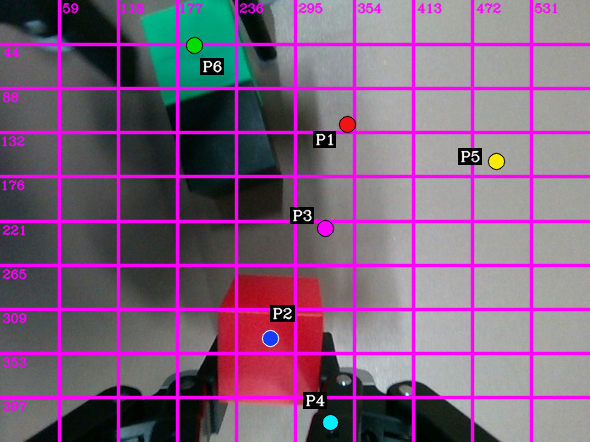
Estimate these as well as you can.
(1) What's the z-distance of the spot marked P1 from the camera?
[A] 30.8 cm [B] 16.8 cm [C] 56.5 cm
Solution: [B] 16.8 cm
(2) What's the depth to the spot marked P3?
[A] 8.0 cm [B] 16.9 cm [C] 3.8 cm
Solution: [B] 16.9 cm
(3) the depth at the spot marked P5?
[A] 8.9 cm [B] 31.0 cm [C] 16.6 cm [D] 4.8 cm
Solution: [C] 16.6 cm
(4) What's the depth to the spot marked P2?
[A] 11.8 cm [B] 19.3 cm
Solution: [A] 11.8 cm
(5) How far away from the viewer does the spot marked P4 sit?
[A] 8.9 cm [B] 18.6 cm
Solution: [A] 8.9 cm
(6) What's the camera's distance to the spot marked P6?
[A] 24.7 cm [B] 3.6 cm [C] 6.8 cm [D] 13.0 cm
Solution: [D] 13.0 cm
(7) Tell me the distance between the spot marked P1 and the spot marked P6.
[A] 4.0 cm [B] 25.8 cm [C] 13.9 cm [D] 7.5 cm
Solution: [D] 7.5 cm
